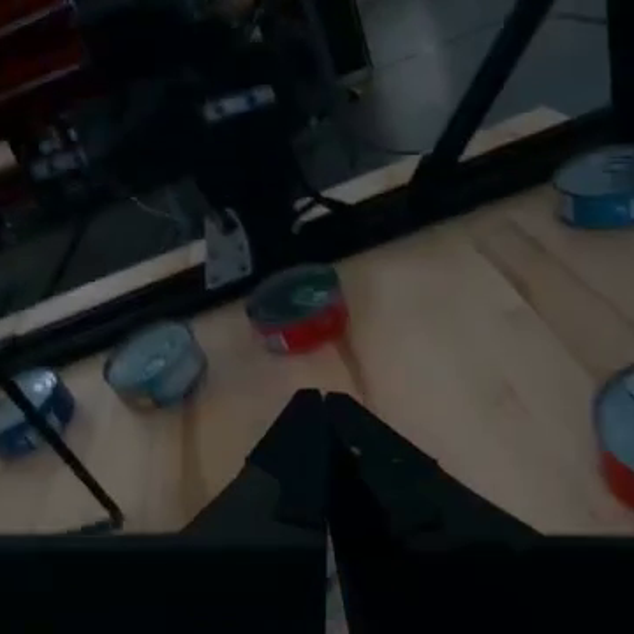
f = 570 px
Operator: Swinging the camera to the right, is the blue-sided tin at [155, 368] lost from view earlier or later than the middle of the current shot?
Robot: earlier
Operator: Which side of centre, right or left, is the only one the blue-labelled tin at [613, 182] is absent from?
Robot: left
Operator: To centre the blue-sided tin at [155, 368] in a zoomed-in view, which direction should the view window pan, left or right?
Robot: left
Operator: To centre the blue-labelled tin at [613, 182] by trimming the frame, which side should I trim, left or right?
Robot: left
